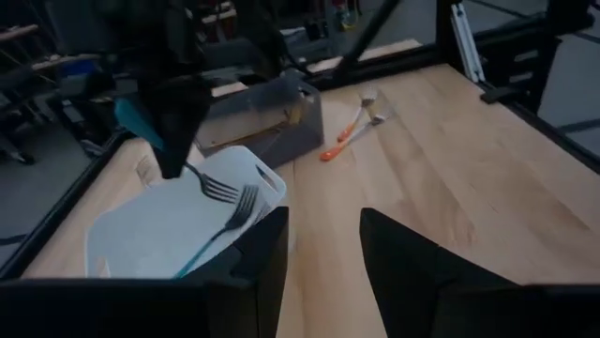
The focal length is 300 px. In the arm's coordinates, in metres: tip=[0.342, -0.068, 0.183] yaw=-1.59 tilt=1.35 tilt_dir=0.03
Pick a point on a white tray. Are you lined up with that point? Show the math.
White tray: pixel (146, 236)
Where the gripper would land if lowered straight down: below the image
Error right in the image ≈ -0.238 m
Error up in the image ≈ 0.183 m
Image right, in the arm's axes = (cos(yaw), sin(yaw)) = (cos(-1.59), sin(-1.59)) = (-0.019, -1.000)
Image up, in the arm's axes = (-sin(yaw), cos(yaw)) = (1.000, -0.019)
Move = error right * image right + error up * image up = -0.238 * (-0.019, -1.000) + 0.183 * (1.000, -0.019) = (0.188, 0.235) m
Goal = tip + move = (0.342, -0.068) + (0.188, 0.235) = (0.530, 0.167) m
Length of the move = sqrt(0.188^2 + 0.235^2) = 0.301 m
Lined up (within 0.02 m)? 0.301 >= 0.02, so no
